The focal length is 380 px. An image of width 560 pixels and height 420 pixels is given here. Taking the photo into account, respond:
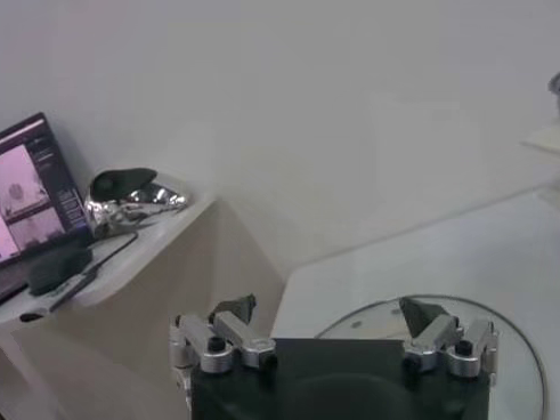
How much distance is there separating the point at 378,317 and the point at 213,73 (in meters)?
0.490

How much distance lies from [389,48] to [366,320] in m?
0.429

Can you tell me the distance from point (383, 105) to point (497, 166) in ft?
0.738

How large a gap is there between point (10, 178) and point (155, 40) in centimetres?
39.8

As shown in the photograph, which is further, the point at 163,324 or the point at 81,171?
the point at 163,324

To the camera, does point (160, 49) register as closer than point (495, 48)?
No

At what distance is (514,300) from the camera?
41.6cm

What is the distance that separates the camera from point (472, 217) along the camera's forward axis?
634 millimetres

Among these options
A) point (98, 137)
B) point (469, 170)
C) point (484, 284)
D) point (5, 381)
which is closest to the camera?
point (484, 284)

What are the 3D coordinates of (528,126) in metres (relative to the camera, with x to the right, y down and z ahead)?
(0.415, -0.140, 0.591)

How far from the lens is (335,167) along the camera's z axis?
2.233ft

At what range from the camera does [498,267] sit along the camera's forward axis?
0.482 meters

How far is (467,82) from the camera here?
0.592m

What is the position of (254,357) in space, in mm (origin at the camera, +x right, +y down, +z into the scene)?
(-10, 59, 152)

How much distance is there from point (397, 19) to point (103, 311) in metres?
0.854

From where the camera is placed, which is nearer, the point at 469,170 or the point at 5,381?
the point at 469,170

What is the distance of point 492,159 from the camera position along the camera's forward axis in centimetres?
61.9

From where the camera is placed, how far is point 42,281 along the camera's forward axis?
0.502m

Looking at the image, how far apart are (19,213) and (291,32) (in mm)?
632

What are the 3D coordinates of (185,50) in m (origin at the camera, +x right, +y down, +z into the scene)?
(-0.162, -0.275, 0.672)

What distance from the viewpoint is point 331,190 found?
2.284 feet

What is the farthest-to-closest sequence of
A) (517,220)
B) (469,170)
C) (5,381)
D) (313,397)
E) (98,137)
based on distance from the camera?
(5,381) > (98,137) > (469,170) > (517,220) > (313,397)

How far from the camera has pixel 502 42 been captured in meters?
0.565
